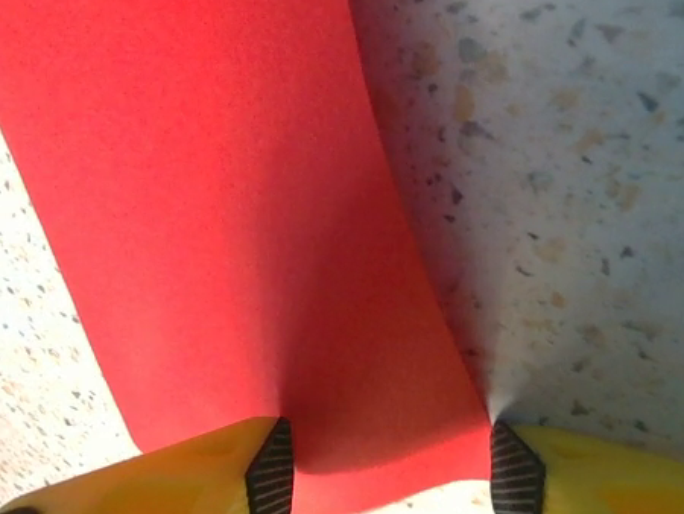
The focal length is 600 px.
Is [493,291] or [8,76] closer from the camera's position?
[493,291]

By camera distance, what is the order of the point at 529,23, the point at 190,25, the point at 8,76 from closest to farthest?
the point at 529,23, the point at 190,25, the point at 8,76

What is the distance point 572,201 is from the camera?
0.07 metres

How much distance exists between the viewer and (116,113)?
0.348 ft

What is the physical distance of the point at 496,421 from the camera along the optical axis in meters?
0.09

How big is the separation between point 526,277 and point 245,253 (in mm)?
48

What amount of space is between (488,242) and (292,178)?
3.1 cm

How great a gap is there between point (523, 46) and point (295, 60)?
0.03m

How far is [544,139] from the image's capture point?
67 millimetres

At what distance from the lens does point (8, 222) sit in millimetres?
148

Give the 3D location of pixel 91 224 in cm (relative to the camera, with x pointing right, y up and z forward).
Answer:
(-5.1, 0.7, 12.6)

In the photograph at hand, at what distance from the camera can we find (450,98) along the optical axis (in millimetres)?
72

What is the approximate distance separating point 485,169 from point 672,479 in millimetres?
42

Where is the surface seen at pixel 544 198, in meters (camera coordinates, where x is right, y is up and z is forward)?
(0.025, 0.007, 0.070)

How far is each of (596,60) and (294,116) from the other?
0.04 m

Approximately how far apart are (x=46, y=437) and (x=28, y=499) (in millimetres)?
143

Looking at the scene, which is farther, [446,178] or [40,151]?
[40,151]

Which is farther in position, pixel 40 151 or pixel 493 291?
pixel 40 151

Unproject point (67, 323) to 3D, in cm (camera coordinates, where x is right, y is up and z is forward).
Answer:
(-6.8, -1.6, 15.4)

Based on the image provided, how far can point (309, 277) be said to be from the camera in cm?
9.6

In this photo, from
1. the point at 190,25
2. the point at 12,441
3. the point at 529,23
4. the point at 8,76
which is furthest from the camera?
the point at 12,441

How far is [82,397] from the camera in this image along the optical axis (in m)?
0.17

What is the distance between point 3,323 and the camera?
0.18 m
